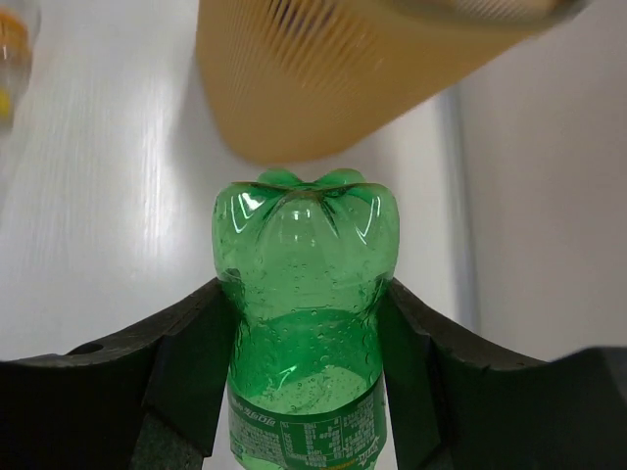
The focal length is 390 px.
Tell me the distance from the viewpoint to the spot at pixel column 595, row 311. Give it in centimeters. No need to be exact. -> 42 centimetres
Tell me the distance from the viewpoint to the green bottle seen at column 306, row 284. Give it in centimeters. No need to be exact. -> 12 centimetres
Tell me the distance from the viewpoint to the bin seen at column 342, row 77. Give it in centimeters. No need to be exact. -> 26 centimetres
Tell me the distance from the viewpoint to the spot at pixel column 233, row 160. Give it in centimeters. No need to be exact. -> 46 centimetres
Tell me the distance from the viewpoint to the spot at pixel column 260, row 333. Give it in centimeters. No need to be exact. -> 12 centimetres
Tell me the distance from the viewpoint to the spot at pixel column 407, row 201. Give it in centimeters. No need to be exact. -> 56 centimetres
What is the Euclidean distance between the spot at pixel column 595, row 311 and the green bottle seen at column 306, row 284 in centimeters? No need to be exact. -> 43 centimetres
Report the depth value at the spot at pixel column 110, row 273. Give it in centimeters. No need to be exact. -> 38 centimetres
